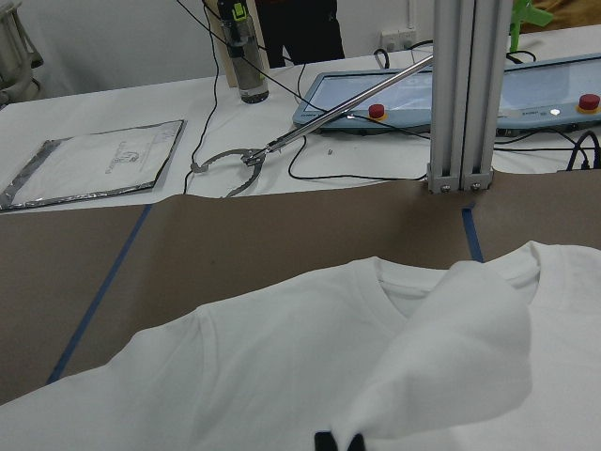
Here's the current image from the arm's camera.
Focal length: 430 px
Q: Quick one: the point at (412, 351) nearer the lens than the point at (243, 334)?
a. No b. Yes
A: b
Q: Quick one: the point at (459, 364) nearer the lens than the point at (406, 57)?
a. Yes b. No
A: a
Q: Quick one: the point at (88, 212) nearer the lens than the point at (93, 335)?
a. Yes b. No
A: b
